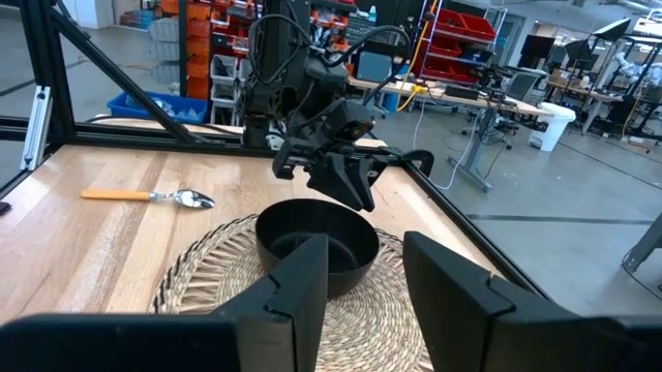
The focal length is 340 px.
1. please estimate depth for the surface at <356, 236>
0.477 metres
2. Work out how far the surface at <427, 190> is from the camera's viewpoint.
0.738 metres
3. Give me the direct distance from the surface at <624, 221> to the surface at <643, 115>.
3.353 metres
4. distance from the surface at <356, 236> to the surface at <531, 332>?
0.432 metres
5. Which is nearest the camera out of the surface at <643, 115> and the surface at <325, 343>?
the surface at <325, 343>
